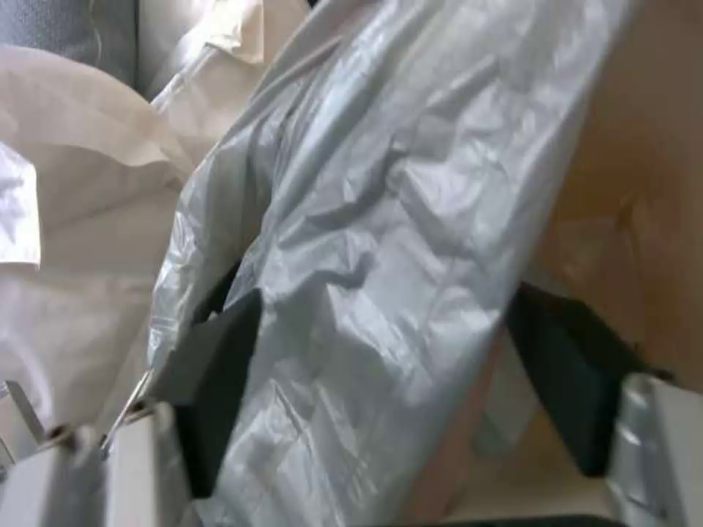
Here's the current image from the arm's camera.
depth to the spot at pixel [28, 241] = 11 inches
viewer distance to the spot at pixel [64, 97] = 12 inches
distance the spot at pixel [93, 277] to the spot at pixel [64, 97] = 5 inches
